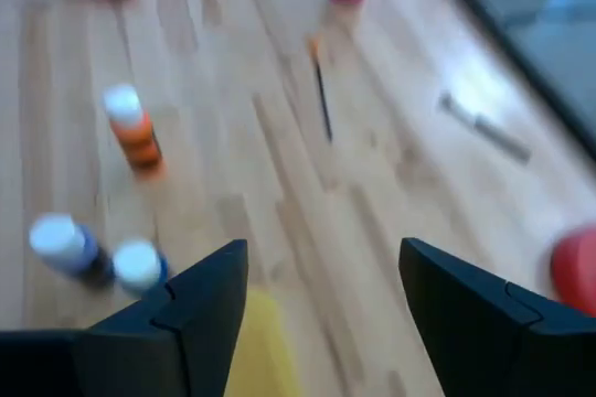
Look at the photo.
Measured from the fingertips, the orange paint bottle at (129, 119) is 257 millimeters away.
